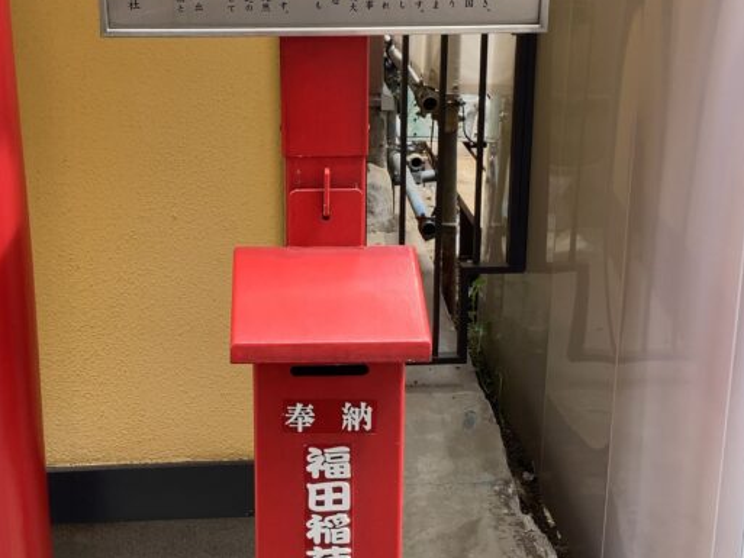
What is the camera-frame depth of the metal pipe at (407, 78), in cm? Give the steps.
Opposite edges: (386, 41), (425, 116)
True span across the view ≈ 37.5 cm
Span in the image = √((425 − 386)² + (116 − 41)²) = 85 px
Focal length ≈ 1120 px
Distance = focal length × true span / span in the image = 1120 × 37.5 / 85 = 494.1 cm
